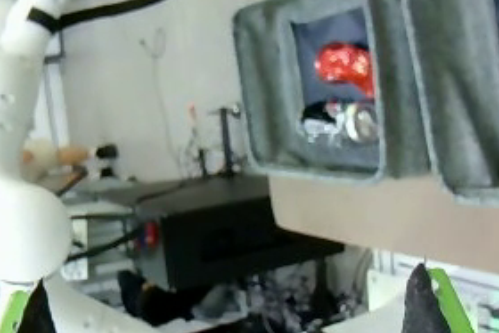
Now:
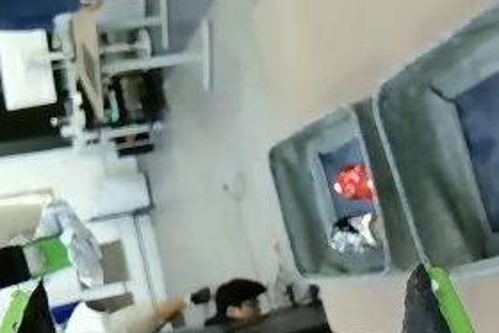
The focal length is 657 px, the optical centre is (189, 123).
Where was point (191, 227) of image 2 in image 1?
[101, 78]
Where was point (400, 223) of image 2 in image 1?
[399, 123]
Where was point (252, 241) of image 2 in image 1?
[166, 101]
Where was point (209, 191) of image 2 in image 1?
[124, 43]
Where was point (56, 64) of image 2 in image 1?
out of view
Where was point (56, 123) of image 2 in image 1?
out of view
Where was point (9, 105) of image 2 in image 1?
out of view
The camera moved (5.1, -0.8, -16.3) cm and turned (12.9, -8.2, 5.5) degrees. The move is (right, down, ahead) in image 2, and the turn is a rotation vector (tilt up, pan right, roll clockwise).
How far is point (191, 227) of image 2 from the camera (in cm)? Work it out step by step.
In image 1: (101, 78)
Lens distortion: small
Corrected for the turn = (101, 78) rotated by (-12.9, 8.2, -5.5) degrees = (199, 231)
Shift in x = 199 - 191 = 8 px, too small to triangulate
Depth ~ 538.8 cm
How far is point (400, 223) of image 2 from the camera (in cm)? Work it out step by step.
In image 1: (399, 123)
Lens distortion: too large to triangulate
Depth ~ 73.7 cm
